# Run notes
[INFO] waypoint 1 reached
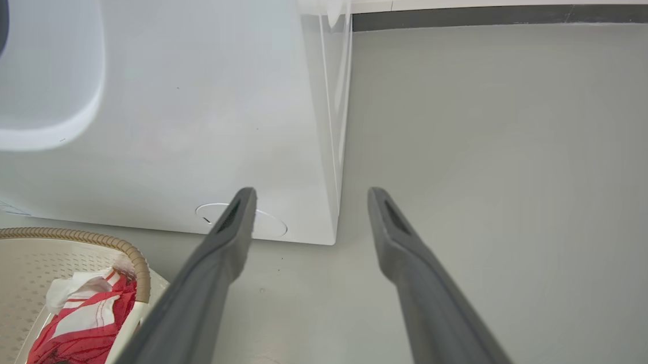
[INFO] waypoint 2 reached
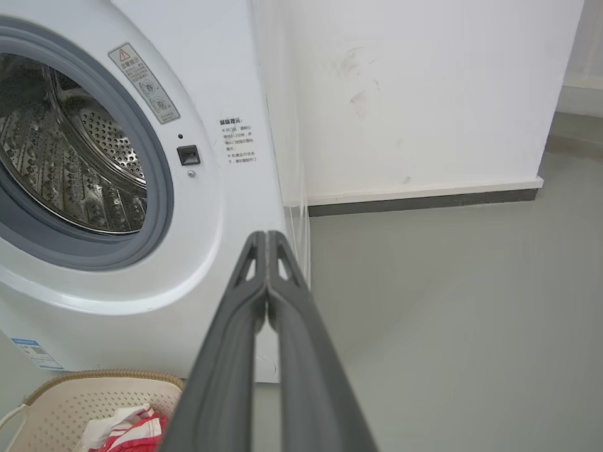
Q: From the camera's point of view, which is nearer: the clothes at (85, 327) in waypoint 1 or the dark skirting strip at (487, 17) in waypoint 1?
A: the clothes
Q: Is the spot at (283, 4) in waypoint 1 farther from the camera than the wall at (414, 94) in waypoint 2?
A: no
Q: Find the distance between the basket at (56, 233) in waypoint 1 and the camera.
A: 28.8 centimetres
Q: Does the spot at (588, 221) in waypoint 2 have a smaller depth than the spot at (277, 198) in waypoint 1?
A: no
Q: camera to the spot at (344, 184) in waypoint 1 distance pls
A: 47.9 centimetres
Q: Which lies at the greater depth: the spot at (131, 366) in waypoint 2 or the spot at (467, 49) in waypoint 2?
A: the spot at (467, 49) in waypoint 2
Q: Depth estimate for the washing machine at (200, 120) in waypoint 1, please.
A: 19.7 centimetres
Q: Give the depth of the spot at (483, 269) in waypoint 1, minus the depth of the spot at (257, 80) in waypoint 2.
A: 11.1 centimetres
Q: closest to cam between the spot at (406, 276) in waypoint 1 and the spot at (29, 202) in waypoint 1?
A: the spot at (406, 276) in waypoint 1
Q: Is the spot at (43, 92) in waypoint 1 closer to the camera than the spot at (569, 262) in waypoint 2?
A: yes
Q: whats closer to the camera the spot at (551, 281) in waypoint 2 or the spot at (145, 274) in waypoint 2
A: the spot at (145, 274) in waypoint 2
